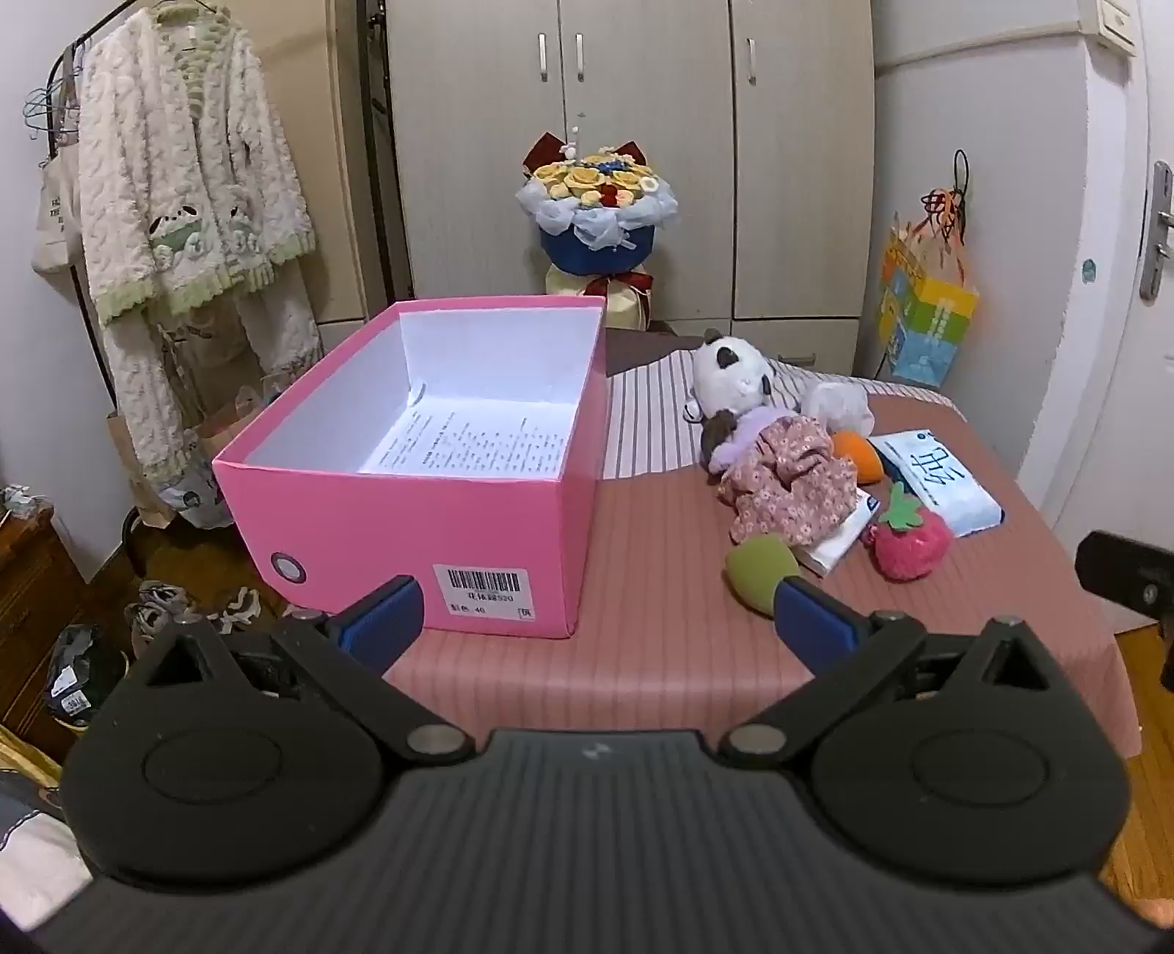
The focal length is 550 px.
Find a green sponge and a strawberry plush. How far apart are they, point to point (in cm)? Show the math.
Green sponge: at (759, 569), depth ~ 29.9 cm
Strawberry plush: at (910, 539), depth ~ 30.7 cm
Gap in the image plane ~ 10.9 cm
Depth gap = 30.7 - 29.9 = 0.8 cm
Distance = sqrt(gap in the image plane**2 + depth gap**2) = sqrt(10.9**2 + 0.8**2) = 10.9 cm
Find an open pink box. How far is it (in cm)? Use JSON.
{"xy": [412, 529], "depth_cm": 25.6}
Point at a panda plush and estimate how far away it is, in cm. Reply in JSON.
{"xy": [734, 374], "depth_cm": 45.4}
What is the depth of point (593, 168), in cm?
82.5
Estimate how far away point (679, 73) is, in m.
0.908
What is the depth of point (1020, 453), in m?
0.665
